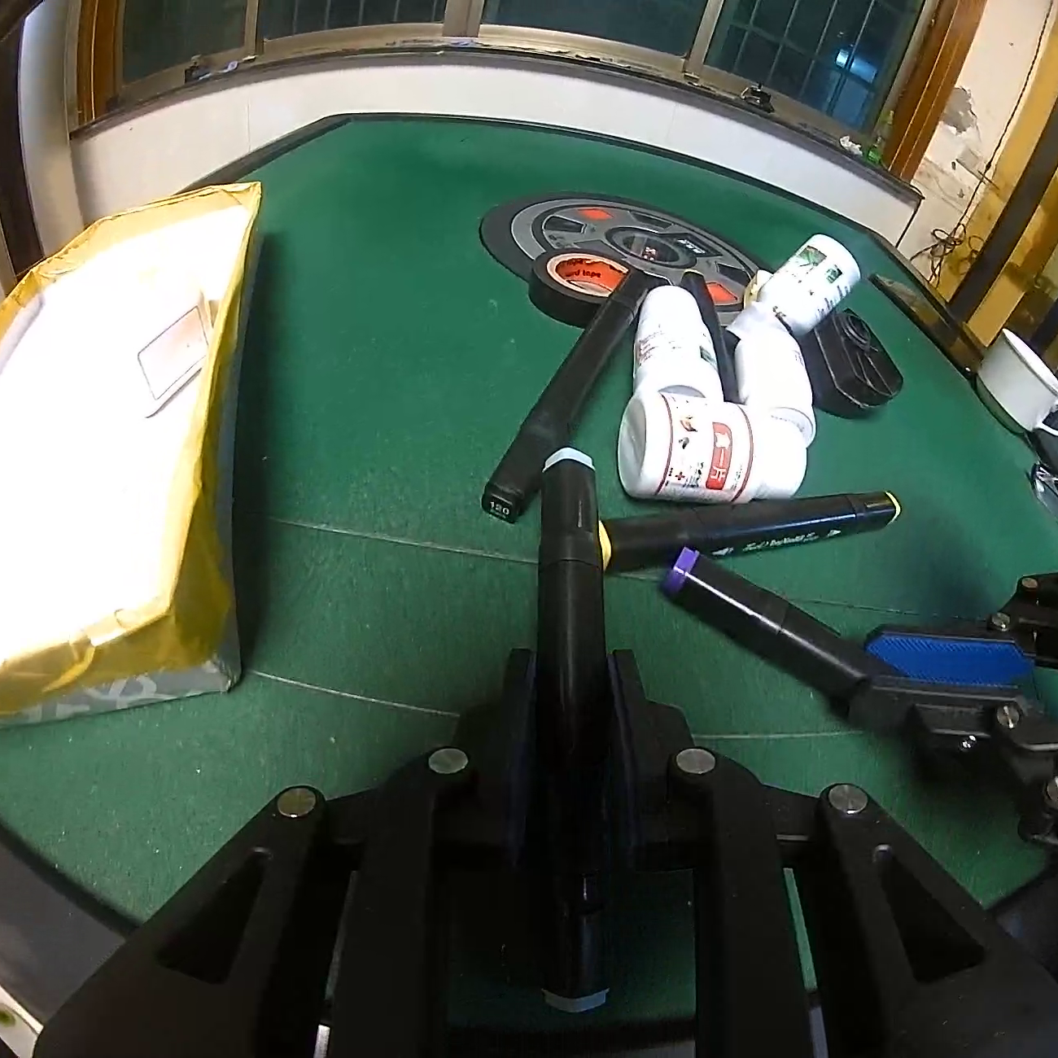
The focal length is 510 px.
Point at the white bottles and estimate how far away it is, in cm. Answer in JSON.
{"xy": [714, 456], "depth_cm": 15.0}
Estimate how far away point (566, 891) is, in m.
0.087
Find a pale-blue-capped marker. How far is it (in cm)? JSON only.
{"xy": [566, 619], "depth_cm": 12.0}
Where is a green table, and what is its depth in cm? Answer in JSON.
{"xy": [365, 391], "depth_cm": 17.6}
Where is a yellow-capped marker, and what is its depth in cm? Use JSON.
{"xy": [747, 530], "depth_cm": 15.6}
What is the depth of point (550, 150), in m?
0.440
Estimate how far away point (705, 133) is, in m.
0.938
